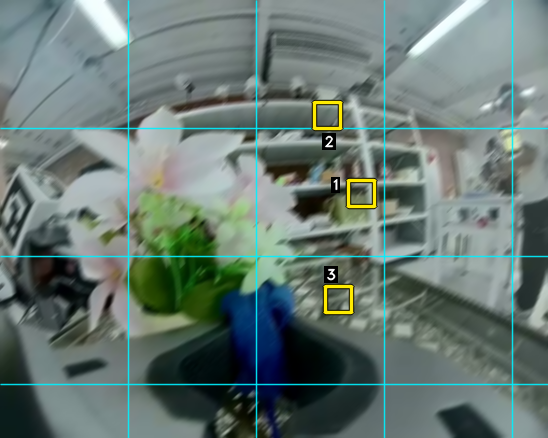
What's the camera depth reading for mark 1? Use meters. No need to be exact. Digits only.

1.6

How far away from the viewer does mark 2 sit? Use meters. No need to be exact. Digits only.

1.7

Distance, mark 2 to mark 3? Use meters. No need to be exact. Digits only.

2.0

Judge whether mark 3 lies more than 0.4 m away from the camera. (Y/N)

N

